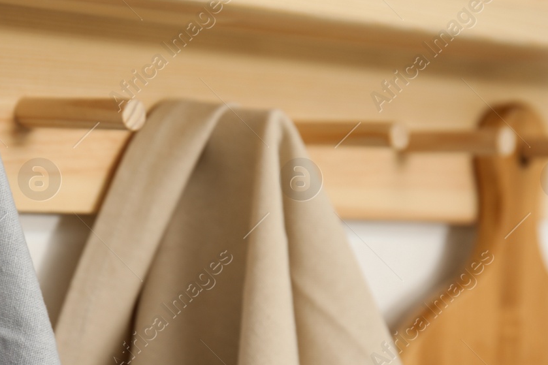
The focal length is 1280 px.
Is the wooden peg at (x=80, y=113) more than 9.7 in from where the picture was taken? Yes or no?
Yes
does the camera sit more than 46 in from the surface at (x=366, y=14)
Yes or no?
No
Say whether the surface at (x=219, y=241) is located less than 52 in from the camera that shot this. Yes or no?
Yes
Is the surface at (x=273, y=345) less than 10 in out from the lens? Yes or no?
No
